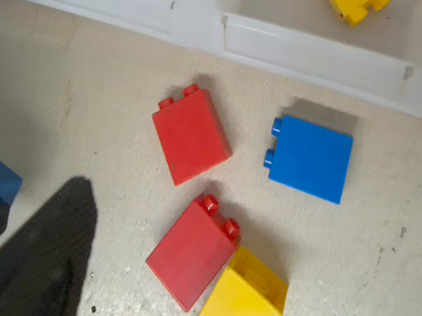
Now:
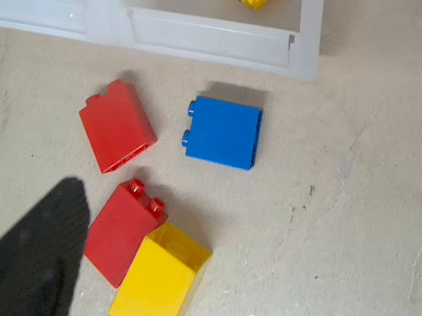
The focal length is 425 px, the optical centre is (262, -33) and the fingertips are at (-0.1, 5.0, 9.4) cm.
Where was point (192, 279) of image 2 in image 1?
out of view
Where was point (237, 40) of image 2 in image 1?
[344, 63]
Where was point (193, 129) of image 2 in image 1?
[277, 149]
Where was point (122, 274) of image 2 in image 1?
[194, 297]
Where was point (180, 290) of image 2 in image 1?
out of view
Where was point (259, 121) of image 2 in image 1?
[350, 150]
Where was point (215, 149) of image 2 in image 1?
[301, 175]
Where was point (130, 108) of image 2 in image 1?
[207, 117]
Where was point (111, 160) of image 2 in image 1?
[185, 171]
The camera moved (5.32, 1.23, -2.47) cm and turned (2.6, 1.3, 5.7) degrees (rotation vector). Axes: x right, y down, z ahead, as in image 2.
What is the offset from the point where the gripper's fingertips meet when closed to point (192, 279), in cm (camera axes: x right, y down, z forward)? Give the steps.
Same point in image 1: out of view, so can't triangulate
Estimated depth ≈ 21.1 cm
Right of the camera ≈ -3.5 cm
Down from the camera ≈ 14.6 cm
From the fingertips = (right, down, depth) − fingertips = (-3.5, 14.6, 21.1) − (-0.1, 5.0, 9.4) = (-3.4, 9.6, 11.7) cm
Is that point where the fingertips would close? no
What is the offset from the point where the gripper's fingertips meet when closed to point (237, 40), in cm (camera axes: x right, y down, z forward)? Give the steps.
Same point in image 1: (344, 63)
Lens distortion: small
With the camera's turn undone = (344, 63) rotated by (-2.6, -1.3, -5.7) degrees = (345, 75)
Disparity in x = 345 − 237 = 108 px
Pixels from centre = 345 − 262 = 83 px
Depth = (focal length × move right − pixels from centre × move ahead) / disparity = (425 × 5.32 − 83 × (-2.47)) / 108 = (2261 − (-205.01)) / 108 = 2466.01 / 108 = 22.8 cm
Right of the camera ≈ -1.3 cm
Down from the camera ≈ 3.7 cm
From the fingertips = (right, down, depth) − fingertips = (-1.3, 3.7, 22.8) − (-0.1, 5.0, 9.4) = (-1.2, -1.3, 13.4) cm
Is that point where the fingertips would close? no
